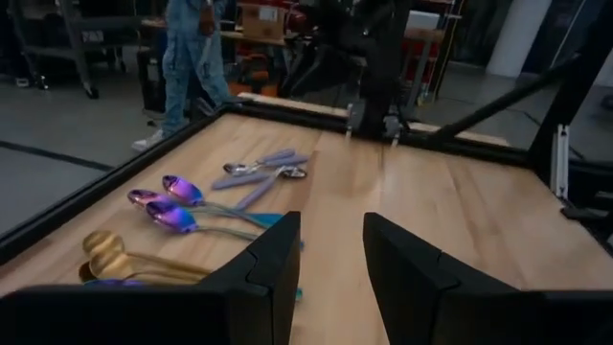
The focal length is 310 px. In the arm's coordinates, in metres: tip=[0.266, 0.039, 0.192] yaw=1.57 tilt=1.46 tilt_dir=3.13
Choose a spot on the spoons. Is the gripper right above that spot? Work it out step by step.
Spoons: at (172, 208)
Going straight down, the gripper lands: below the picture
Error right in the picture ≈ -0.166 m
Error up in the picture ≈ 0.244 m
Picture right, in the arm's axes = (cos(yaw), sin(yaw)) = (cos(1.57), sin(1.57)) = (0.001, 1.000)
Picture up, in the arm's axes = (-sin(yaw), cos(yaw)) = (-1.000, 0.001)
Move = error right · picture right + error up · picture up = -0.166 · (0.001, 1.000) + 0.244 · (-1.000, 0.001) = (-0.244, -0.166) m
Goal = tip + move = (0.266, 0.039) + (-0.244, -0.166) = (0.022, -0.127) m
Distance to move = √((-0.244)² + (-0.166)²) = 0.295 m
Lined up (within 0.02 m)? 0.295 ≥ 0.02, so no
